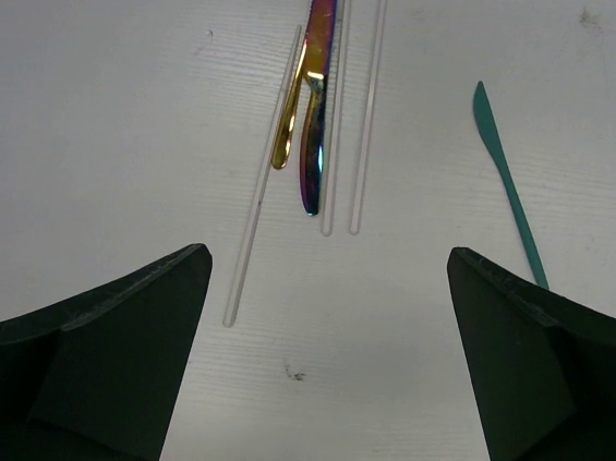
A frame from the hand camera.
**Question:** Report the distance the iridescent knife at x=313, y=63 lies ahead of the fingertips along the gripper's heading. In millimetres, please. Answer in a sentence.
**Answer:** The along-axis distance from the fingertips to the iridescent knife at x=313, y=63 works out to 196 mm.

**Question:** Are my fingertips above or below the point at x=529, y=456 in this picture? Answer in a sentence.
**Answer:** In the picture, the fingertips are above the point at x=529, y=456.

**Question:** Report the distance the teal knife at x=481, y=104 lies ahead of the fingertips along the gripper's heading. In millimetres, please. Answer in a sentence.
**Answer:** The along-axis distance from the fingertips to the teal knife at x=481, y=104 works out to 184 mm.

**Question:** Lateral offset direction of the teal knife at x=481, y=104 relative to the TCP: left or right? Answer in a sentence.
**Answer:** The teal knife at x=481, y=104 is positioned to the gripper's right.

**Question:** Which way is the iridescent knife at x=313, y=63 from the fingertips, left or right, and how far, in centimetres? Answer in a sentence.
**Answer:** The arm's lateral step to align the jaws with the iridescent knife at x=313, y=63 is 1.8 cm left.

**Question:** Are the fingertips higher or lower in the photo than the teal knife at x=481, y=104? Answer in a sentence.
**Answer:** In the photo, the fingertips appear lower than the teal knife at x=481, y=104.

